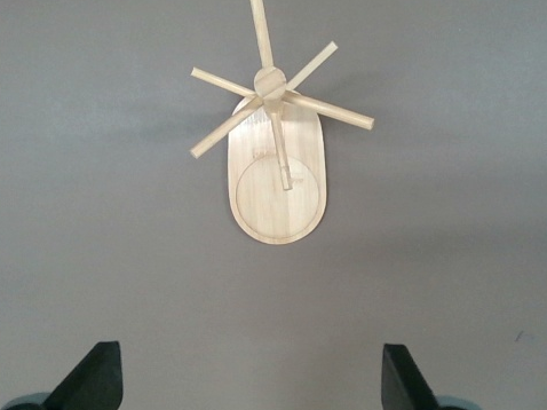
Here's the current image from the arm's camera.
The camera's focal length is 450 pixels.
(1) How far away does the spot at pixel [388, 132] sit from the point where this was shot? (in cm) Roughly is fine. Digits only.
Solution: 63
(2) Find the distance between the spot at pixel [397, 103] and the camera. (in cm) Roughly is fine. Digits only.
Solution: 62
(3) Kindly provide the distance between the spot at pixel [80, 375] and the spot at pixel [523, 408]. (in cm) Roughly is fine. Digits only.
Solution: 76
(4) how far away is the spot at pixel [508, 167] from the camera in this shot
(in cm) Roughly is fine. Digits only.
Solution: 63
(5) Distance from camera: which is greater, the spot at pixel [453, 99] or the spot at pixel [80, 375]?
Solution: spot at pixel [453, 99]
